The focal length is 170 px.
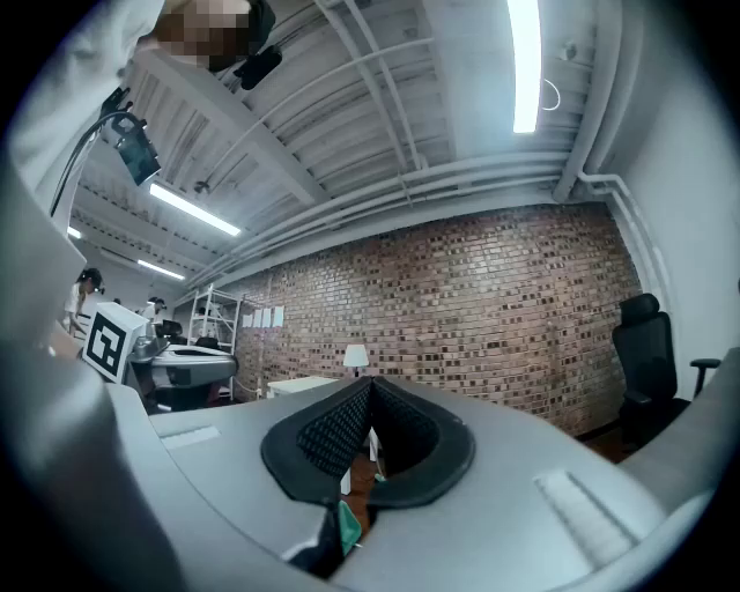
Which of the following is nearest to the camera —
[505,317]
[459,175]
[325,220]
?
[505,317]

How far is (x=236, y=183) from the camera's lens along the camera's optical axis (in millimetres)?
1663

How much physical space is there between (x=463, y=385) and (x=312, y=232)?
2.364 meters

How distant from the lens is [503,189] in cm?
155.6

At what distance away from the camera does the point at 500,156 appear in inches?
44.16

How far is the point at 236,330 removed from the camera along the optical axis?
8.862 ft

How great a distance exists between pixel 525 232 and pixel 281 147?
2608mm

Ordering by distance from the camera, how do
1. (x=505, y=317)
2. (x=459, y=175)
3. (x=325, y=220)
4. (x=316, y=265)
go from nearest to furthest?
(x=505, y=317)
(x=459, y=175)
(x=325, y=220)
(x=316, y=265)

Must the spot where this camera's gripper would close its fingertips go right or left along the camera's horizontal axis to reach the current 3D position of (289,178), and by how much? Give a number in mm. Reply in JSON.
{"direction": "left", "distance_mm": 864}

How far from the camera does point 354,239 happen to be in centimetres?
212.6

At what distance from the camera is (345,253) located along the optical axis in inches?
84.06

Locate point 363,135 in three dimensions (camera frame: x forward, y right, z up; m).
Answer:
(1.370, -0.092, 1.562)

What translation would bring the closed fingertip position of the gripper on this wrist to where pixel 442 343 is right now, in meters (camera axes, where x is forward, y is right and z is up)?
(1.335, 0.613, -0.380)

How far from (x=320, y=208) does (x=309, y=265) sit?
0.834 meters

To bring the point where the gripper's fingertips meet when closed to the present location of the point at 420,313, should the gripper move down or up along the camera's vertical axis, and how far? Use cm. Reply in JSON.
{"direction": "down", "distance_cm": 12.7}

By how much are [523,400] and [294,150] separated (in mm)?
3196

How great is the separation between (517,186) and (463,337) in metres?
1.857

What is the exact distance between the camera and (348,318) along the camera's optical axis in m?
1.865

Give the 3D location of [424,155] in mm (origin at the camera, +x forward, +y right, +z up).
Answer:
(1573, 566, 1519)

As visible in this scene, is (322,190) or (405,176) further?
(322,190)

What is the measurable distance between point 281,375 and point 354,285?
153.9cm

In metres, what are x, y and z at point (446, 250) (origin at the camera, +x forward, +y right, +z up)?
(1.645, 0.739, 0.443)

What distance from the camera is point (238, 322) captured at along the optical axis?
2.731m

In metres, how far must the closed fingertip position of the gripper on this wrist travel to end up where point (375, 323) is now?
1.646

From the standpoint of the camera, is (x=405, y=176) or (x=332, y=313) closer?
(x=405, y=176)

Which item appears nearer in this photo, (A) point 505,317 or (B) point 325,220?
(A) point 505,317

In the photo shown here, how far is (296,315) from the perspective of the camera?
7.143 feet
